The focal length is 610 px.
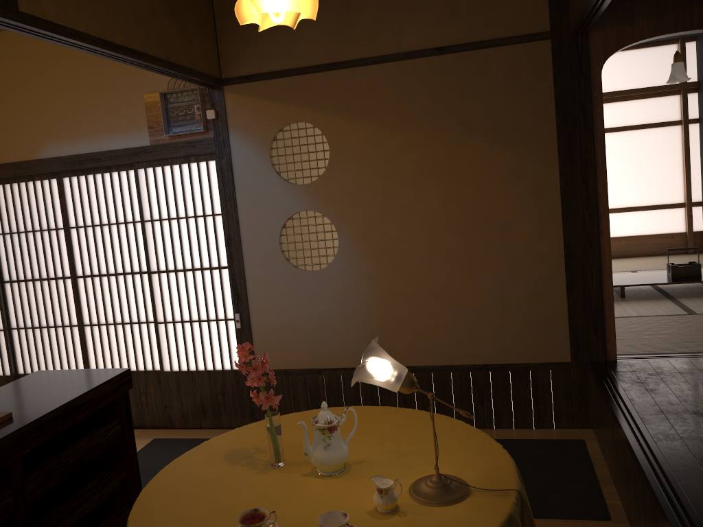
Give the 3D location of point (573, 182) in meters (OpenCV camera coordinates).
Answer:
(1.36, -0.39, 3.72)

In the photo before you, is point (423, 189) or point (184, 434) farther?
point (184, 434)

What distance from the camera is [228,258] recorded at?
4321 mm

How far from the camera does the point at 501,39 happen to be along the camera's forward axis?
3717 millimetres

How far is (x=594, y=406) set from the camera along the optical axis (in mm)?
3732

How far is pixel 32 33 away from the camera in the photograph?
8.33 ft

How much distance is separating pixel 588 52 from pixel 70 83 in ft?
11.6

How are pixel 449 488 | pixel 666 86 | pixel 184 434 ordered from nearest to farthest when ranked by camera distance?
pixel 449 488, pixel 184 434, pixel 666 86

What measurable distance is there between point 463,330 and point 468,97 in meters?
1.49

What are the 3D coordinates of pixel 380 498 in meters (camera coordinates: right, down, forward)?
(0.09, 0.77, 1.84)

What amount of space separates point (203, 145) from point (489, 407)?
2631 mm

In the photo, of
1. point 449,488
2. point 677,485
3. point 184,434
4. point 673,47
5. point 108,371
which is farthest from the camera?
point 673,47

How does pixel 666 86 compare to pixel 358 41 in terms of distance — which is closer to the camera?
pixel 358 41

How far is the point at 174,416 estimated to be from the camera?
4.58 metres

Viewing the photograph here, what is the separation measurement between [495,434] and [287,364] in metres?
1.48

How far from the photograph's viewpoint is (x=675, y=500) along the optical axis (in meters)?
2.24

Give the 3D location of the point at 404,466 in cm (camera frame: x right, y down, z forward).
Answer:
(19, 77, 214)

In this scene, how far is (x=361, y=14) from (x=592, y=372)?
266cm

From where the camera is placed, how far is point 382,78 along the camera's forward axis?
392cm

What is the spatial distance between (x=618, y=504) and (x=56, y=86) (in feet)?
14.7

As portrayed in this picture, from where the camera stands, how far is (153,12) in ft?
11.0

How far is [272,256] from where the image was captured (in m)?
4.23
